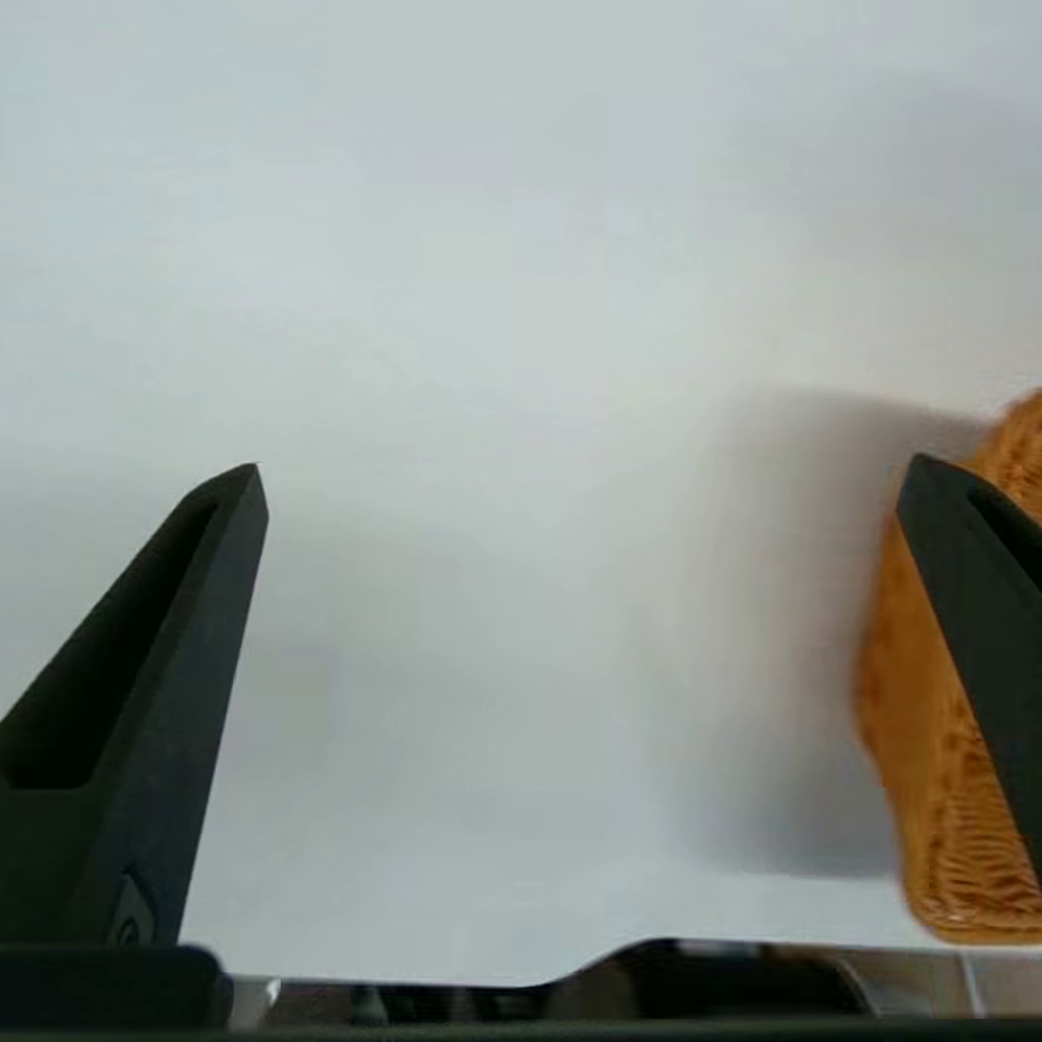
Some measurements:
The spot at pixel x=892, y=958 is 0.0in above the table.
